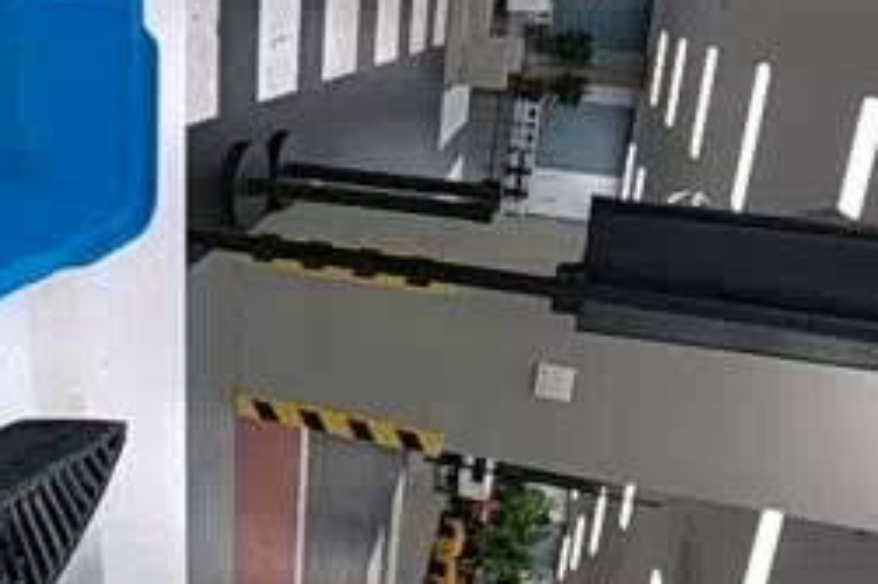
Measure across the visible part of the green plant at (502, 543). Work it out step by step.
Physical span: about 79.5 cm
Endpoints: (477, 540), (536, 548)
Span in the image = sqrt((536 - 477)^2 + (548 - 540)^2) = 60 px
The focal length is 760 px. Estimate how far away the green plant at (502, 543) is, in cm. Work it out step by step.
Distance from the camera = focal length * physical span / span in the image = 760 * 79.5 / 60 = 1007.0 cm
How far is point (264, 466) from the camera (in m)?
3.281
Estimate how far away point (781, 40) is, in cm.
575.7
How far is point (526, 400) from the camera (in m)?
2.621
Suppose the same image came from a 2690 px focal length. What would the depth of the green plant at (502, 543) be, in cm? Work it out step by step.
Distance from the camera = focal length * physical span / span in the image = 2690 * 79.5 / 60 = 3564.2 cm
